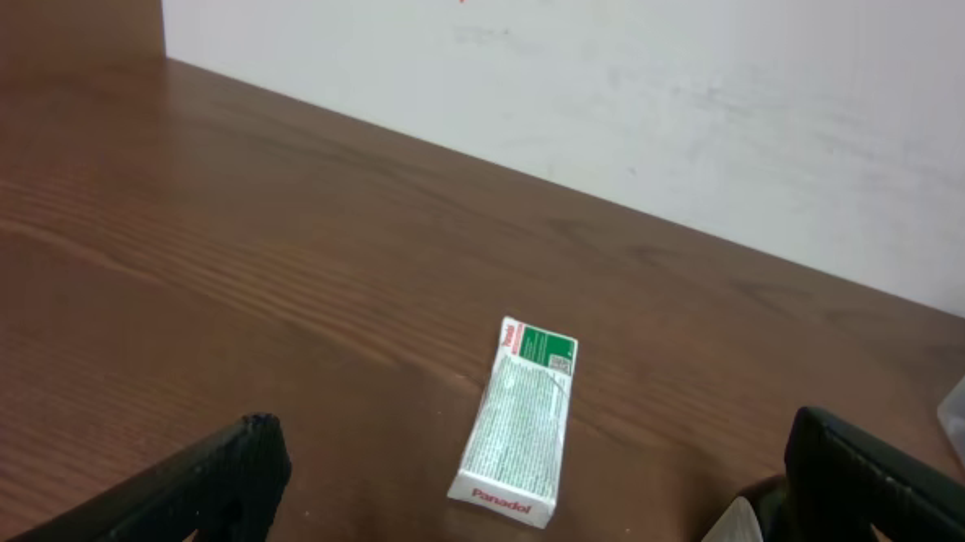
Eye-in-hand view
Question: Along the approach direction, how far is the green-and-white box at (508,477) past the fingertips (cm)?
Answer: 10.7

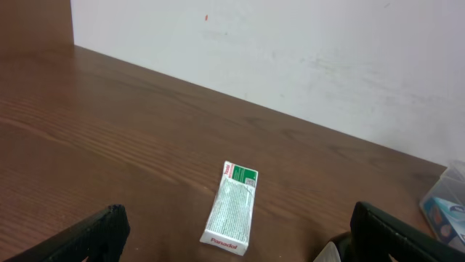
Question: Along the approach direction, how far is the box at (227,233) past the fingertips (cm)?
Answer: 10.6

